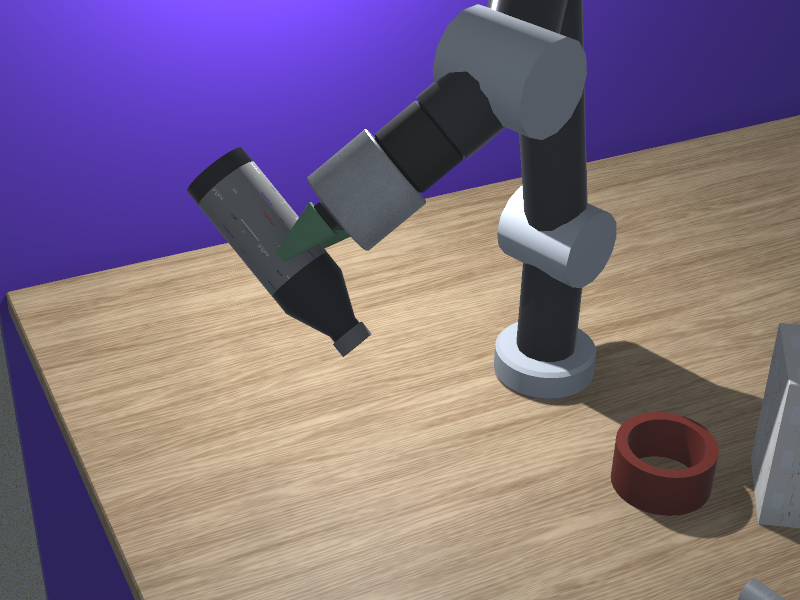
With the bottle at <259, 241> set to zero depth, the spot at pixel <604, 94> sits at 77 cm.
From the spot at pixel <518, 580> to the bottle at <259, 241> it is 40 cm.
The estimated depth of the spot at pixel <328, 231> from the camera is 107 cm.
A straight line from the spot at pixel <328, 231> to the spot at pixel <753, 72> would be 110 cm long.
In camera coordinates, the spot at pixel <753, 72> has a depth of 197 cm.
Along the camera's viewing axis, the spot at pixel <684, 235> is 176 cm out.
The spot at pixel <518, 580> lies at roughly 126 cm from the camera.
